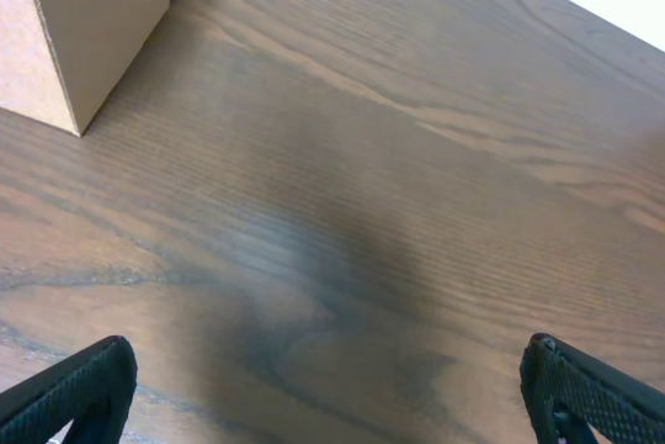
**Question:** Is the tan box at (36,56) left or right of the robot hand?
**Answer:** Left

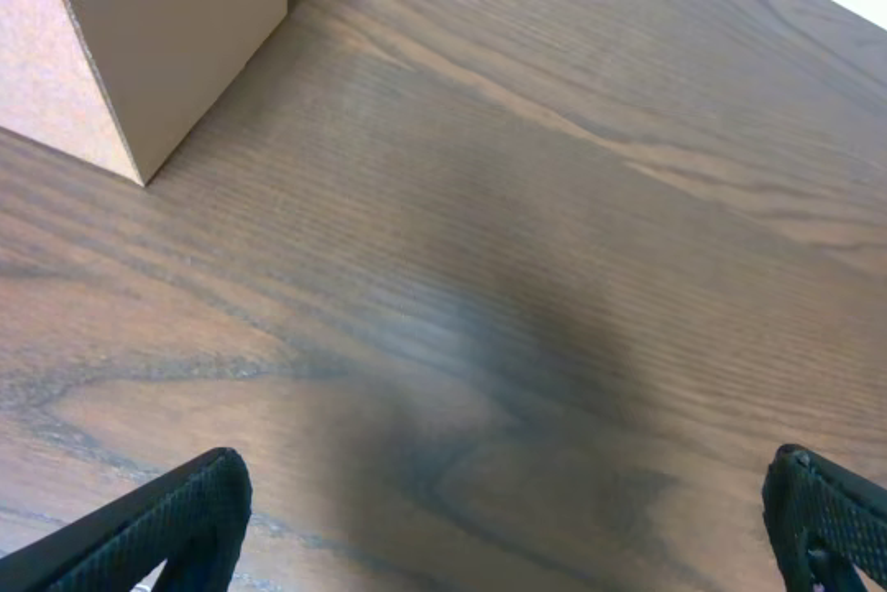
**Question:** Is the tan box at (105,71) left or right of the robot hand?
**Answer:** Left

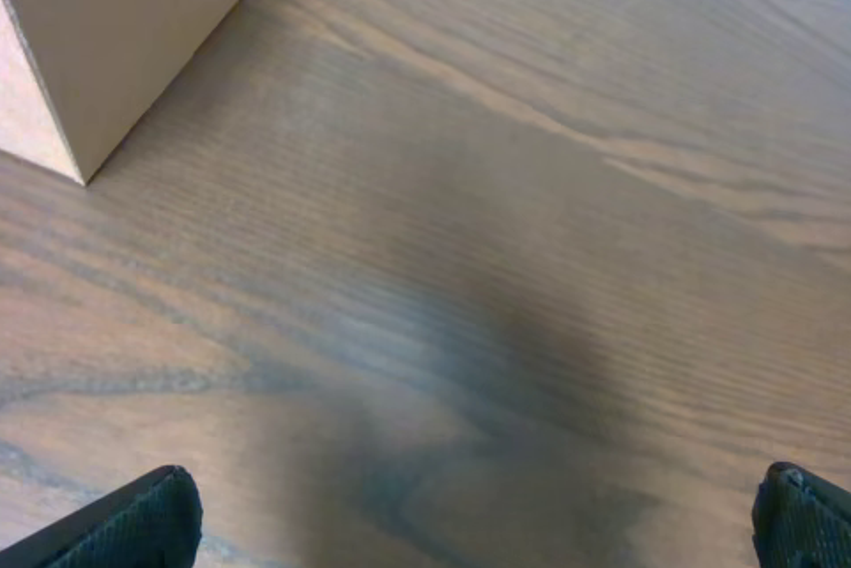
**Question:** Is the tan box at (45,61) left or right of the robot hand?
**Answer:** Left

